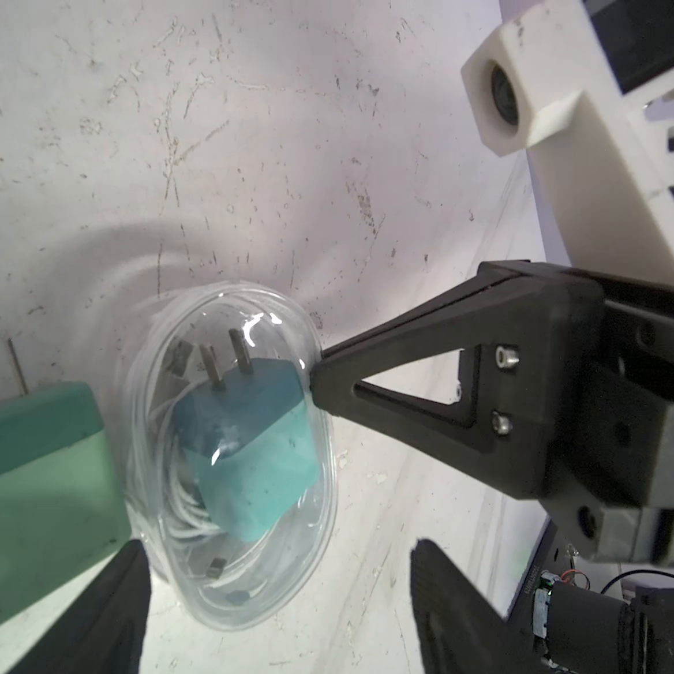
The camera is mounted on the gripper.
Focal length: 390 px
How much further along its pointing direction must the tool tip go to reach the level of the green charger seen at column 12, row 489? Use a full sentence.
Measured along the approach axis, the fingertips are short of the green charger seen at column 12, row 489 by 0.5 cm.
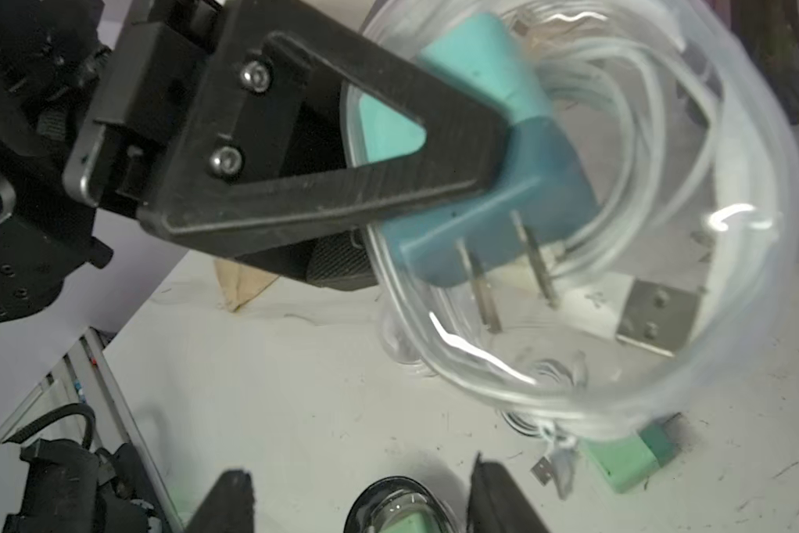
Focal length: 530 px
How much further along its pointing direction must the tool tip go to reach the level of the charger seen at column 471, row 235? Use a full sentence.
Measured along the approach axis, the fingertips are short of the charger seen at column 471, row 235 by 2.9 cm.
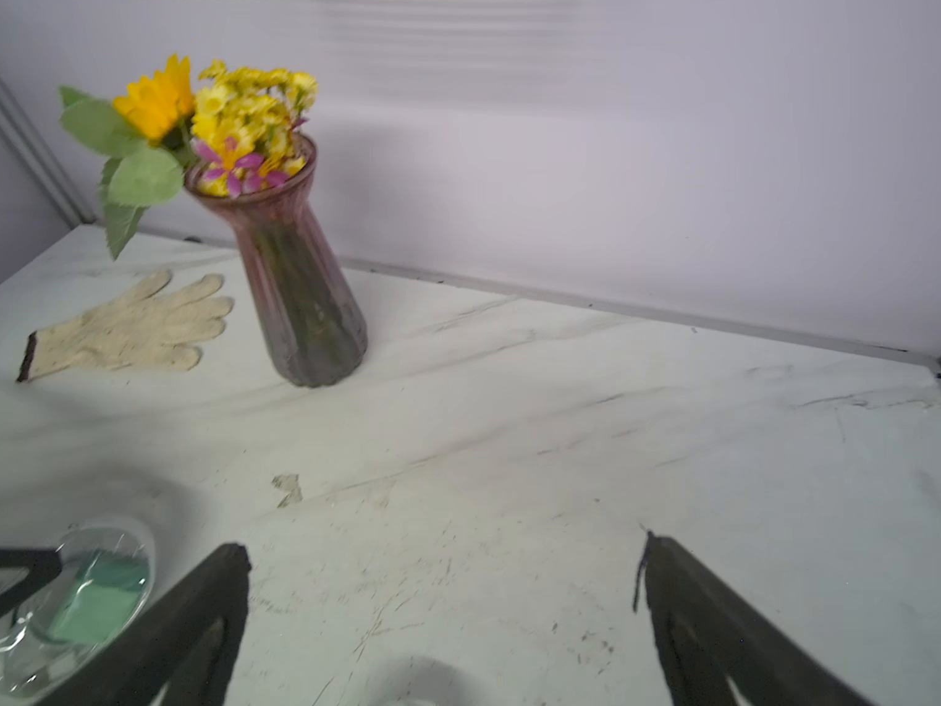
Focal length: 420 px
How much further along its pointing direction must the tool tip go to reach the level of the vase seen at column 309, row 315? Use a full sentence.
Measured along the approach axis, the fingertips are short of the vase seen at column 309, row 315 by 28.5 cm.
